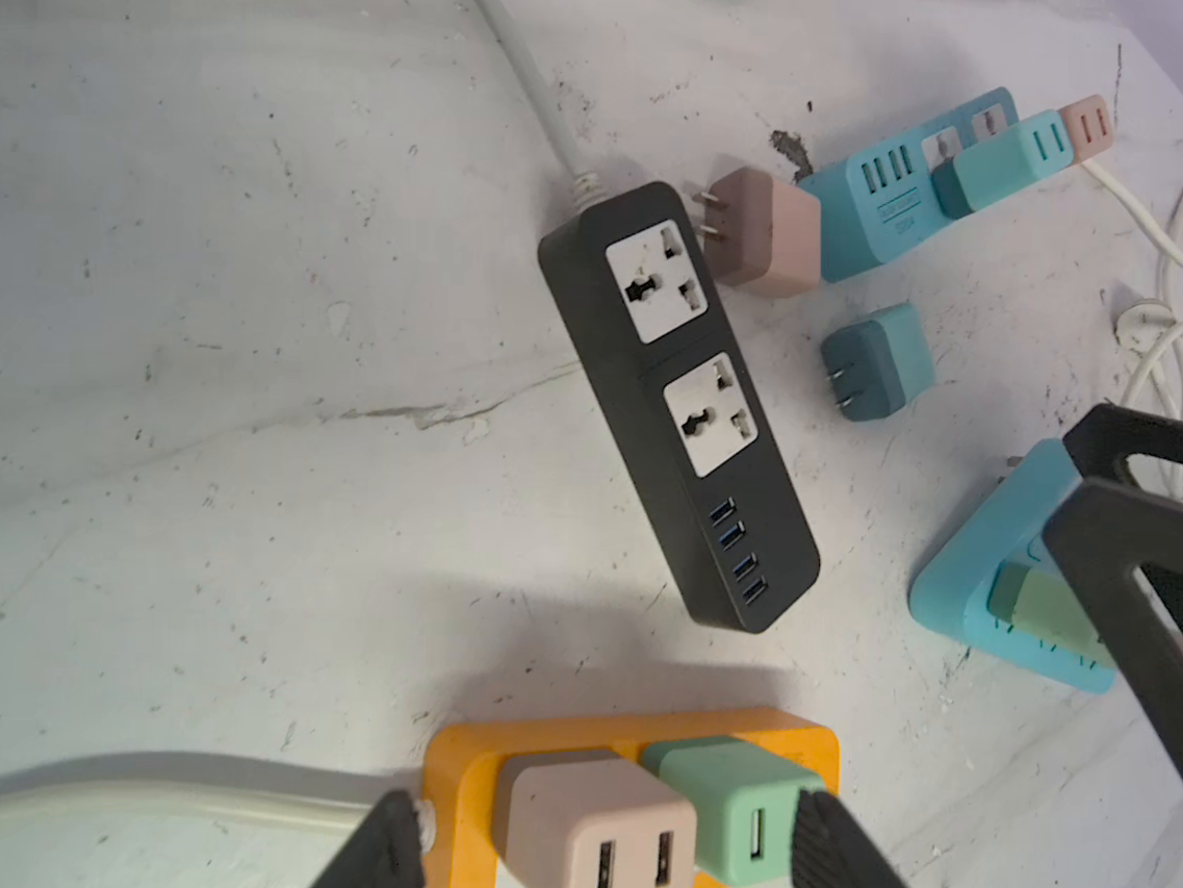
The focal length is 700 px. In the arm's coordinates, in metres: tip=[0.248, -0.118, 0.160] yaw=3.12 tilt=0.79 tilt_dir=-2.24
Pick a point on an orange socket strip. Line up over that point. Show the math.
Orange socket strip: at (471, 749)
Going straight down, the gripper lands at: (363, 671)
Gap right in the image ~ 0.026 m
Gap up in the image ~ -0.020 m
Image right, in the arm's axes = (cos(yaw), sin(yaw)) = (cos(3.12), sin(3.12)) = (-1.000, 0.022)
Image up, in the arm's axes = (-sin(yaw), cos(yaw)) = (-0.022, -1.000)
Move = gap right * image right + gap up * image up = 0.026 * (-1.000, 0.022) + (-0.020) * (-0.022, -1.000) = (-0.026, 0.021) m
New position = tip + move = (0.248, -0.118) + (-0.026, 0.021) = (0.222, -0.097) m
Distance to move = sqrt((-0.026)**2 + 0.021**2) = 0.033 m
Lined up to begin with (within 0.02 m)? 0.033 >= 0.02, so no
